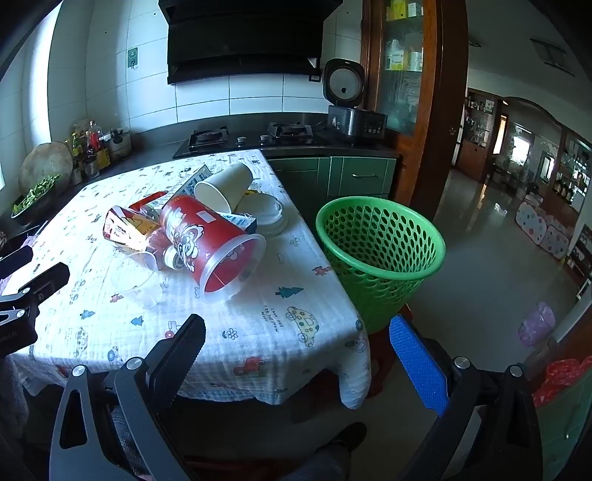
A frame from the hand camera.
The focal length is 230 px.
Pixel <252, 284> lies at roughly 0.276 meters from the camera.
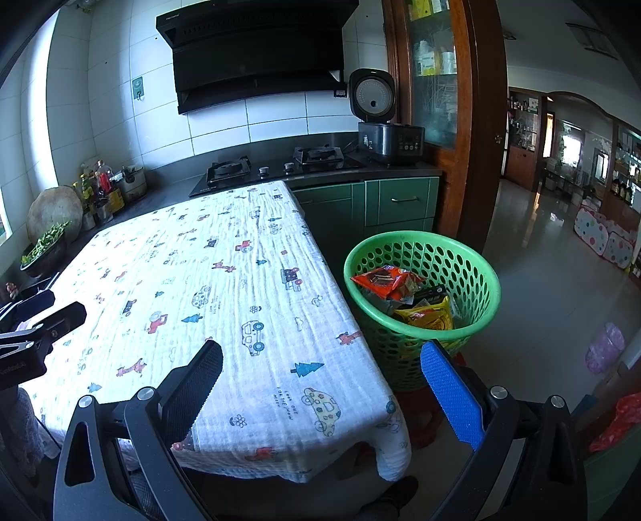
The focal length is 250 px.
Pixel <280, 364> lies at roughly 0.239 meters from the camera.
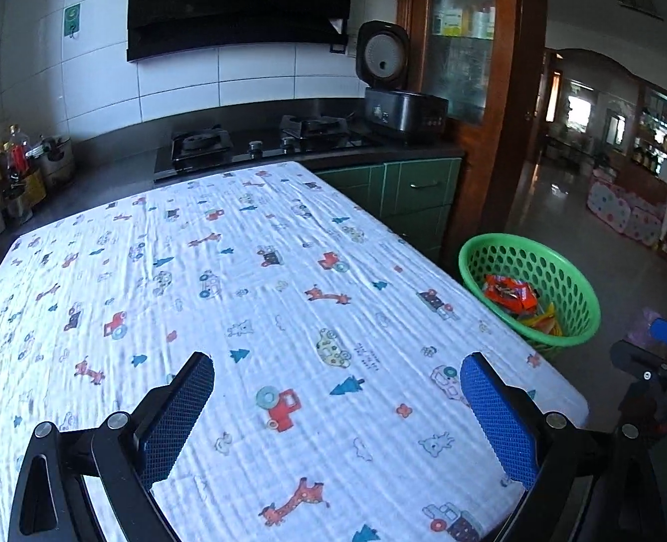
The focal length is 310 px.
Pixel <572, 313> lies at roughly 0.430 meters from the camera.
